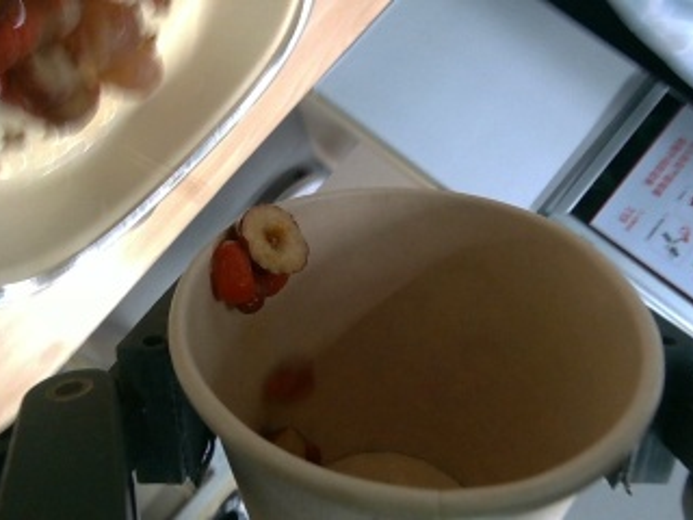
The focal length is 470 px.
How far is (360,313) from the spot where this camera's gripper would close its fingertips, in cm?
1.8

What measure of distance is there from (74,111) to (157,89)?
39mm

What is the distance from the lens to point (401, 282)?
0.403ft

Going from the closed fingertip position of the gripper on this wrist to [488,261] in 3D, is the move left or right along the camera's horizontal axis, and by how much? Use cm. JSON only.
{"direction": "right", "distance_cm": 2.3}

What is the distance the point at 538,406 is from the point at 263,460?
64 millimetres

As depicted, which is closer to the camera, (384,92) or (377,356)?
(377,356)

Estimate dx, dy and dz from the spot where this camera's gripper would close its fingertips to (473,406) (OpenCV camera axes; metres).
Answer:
(0.025, 0.032, 0.012)

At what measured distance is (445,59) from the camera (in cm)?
153.4

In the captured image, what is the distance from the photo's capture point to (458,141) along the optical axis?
148.7 cm

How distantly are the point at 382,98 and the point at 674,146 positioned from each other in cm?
89.9

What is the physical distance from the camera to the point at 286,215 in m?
0.096

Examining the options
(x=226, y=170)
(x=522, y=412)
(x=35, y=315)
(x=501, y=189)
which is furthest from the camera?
(x=501, y=189)

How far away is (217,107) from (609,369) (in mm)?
129

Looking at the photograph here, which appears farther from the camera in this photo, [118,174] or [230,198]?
[230,198]

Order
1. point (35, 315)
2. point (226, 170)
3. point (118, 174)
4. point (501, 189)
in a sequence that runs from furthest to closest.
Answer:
point (501, 189) → point (226, 170) → point (35, 315) → point (118, 174)

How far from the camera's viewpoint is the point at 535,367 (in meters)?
0.096

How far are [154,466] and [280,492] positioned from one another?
3.0 cm

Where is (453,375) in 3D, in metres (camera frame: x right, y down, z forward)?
(0.029, 0.032, 0.128)

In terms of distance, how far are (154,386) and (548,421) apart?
7.2 cm

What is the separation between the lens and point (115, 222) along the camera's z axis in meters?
0.142

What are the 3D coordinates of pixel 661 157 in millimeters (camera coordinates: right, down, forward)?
(948, -310, 1407)

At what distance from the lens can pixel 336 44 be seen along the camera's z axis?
43.8 centimetres

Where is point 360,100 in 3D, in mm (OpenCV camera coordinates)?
(46, -522, 1540)

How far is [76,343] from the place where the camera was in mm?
428

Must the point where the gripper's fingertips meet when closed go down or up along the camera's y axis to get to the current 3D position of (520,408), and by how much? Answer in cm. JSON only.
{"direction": "down", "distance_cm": 2.6}

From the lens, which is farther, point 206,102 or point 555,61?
point 555,61

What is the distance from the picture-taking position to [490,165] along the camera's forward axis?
1.466 meters
